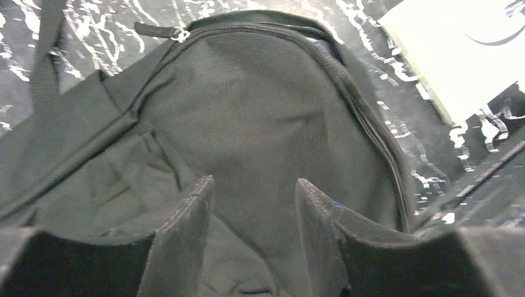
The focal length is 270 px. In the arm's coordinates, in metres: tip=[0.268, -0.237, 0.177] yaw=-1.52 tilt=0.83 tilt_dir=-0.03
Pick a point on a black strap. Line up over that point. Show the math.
Black strap: pixel (44, 90)
Going straight down, the gripper lands at: (243, 161)
Offset right in the image ~ -0.214 m
Offset up in the image ~ 0.076 m
Image right, in the arm's axes = (cos(yaw), sin(yaw)) = (cos(-1.52), sin(-1.52)) = (0.051, -0.999)
Image up, in the arm's axes = (-sin(yaw), cos(yaw)) = (0.999, 0.051)
Move = offset right * image right + offset up * image up = -0.214 * (0.051, -0.999) + 0.076 * (0.999, 0.051) = (0.065, 0.218) m
Target = tip + move = (0.268, -0.237) + (0.065, 0.218) = (0.333, -0.019) m
Distance to move = sqrt(0.065**2 + 0.218**2) = 0.227 m
Lined up before the move (within 0.02 m)? 0.227 >= 0.02, so no
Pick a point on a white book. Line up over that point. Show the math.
White book: pixel (458, 37)
Going straight down, the gripper lands at: (243, 161)
Offset right in the image ~ 0.237 m
Offset up in the image ~ 0.139 m
Image right, in the arm's axes = (cos(yaw), sin(yaw)) = (cos(-1.52), sin(-1.52)) = (0.051, -0.999)
Image up, in the arm's axes = (-sin(yaw), cos(yaw)) = (0.999, 0.051)
Move = offset right * image right + offset up * image up = 0.237 * (0.051, -0.999) + 0.139 * (0.999, 0.051) = (0.151, -0.230) m
Target = tip + move = (0.268, -0.237) + (0.151, -0.230) = (0.419, -0.467) m
Distance to move = sqrt(0.151**2 + (-0.230)**2) = 0.275 m
Lined up before the move (within 0.02 m)? 0.275 >= 0.02, so no
